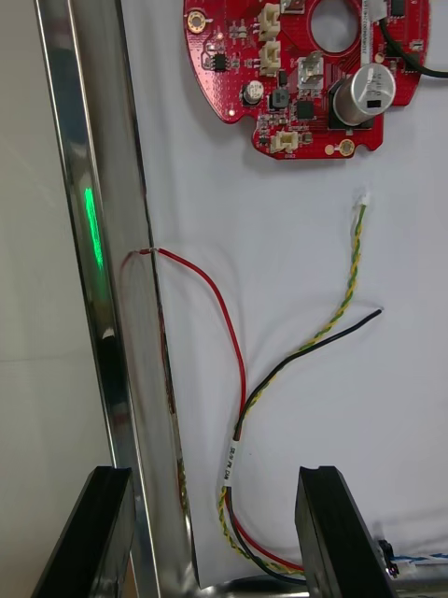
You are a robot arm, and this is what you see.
So how far away from us is the surface at 321,93 in this picture?
[A] 6.5 centimetres
[B] 3.1 centimetres
[C] 13.3 centimetres
C
Which lies at a shorter distance from the camera: the surface at 50,429 or the surface at 134,122?
[A] the surface at 50,429
[B] the surface at 134,122
B
Which lies at the greater depth: the surface at 425,288 or the surface at 228,91?
[A] the surface at 228,91
[B] the surface at 425,288
B
Estimate depth: the surface at 371,508.
[A] 17.8 centimetres
[B] 36.7 centimetres
A
Find the distance between the surface at 148,252 and the camera.
[A] 9.3 centimetres
[B] 15.1 centimetres
B
Tell me the distance between the surface at 134,122 and the surface at 371,508.
[A] 45.0 centimetres
[B] 20.4 centimetres
[C] 98.8 centimetres
[D] 9.3 centimetres
B
